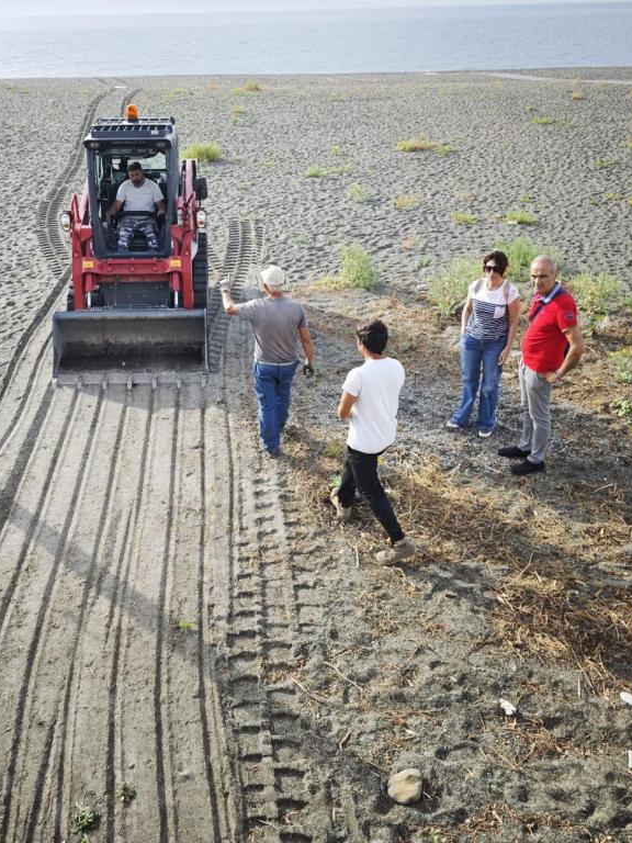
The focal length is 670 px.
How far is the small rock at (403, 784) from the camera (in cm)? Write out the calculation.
Edge pixels: (386, 786), (423, 786)
Real size ≈ 21.1 cm
Size in the image = 423 − 386 = 37 px
Depth = focal length × real size ÷ size in the image = 670 × 21.1 ÷ 37 = 382.1 cm
